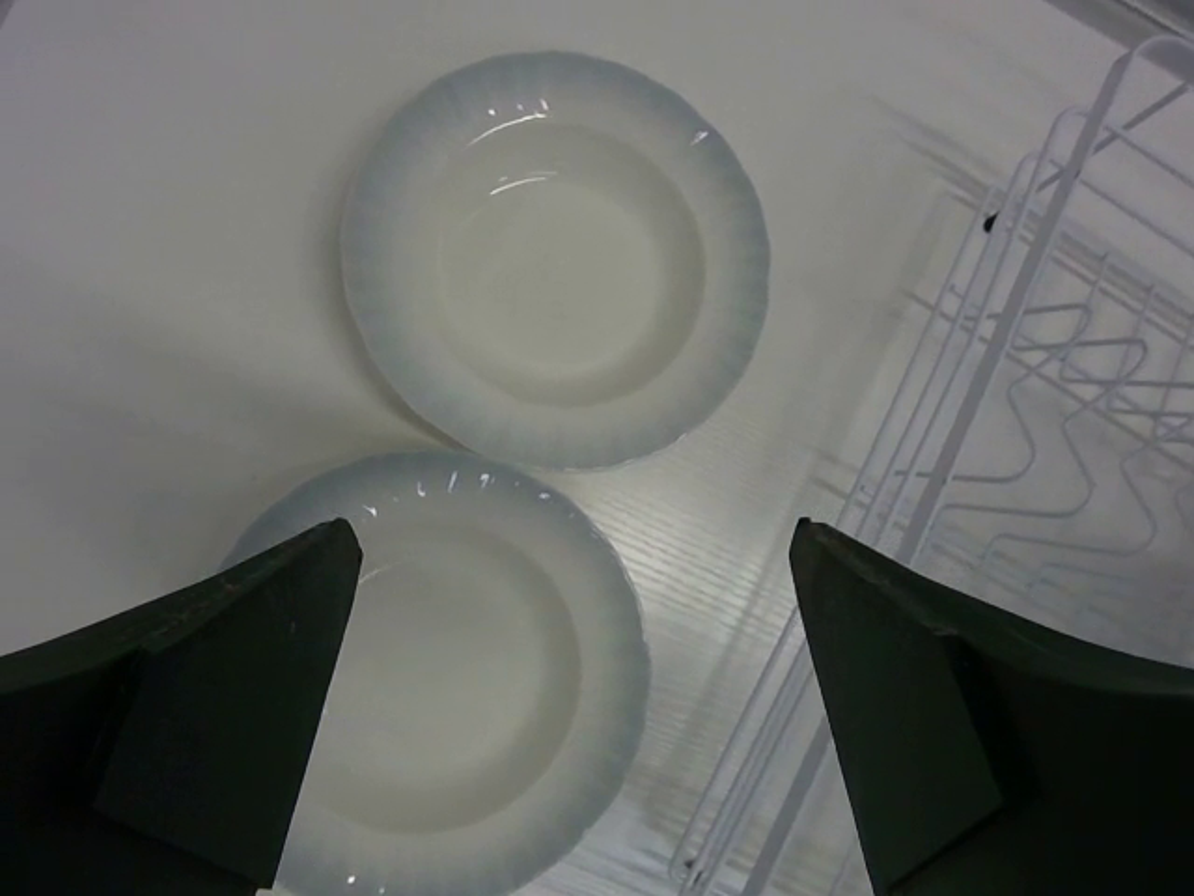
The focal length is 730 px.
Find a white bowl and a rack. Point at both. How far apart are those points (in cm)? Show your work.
White bowl: at (553, 238), depth ≈ 33.5 cm
Rack: at (1027, 476), depth ≈ 37.8 cm
Gap in the image plane ≈ 26.8 cm
Depth gap = 37.8 - 33.5 = 4.3 cm
Total distance = √(gap in the image plane² + depth gap²) = √(26.8² + 4.3²) = 27.1 cm
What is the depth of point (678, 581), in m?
0.34
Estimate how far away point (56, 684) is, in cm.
7.1
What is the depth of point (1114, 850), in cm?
6.1
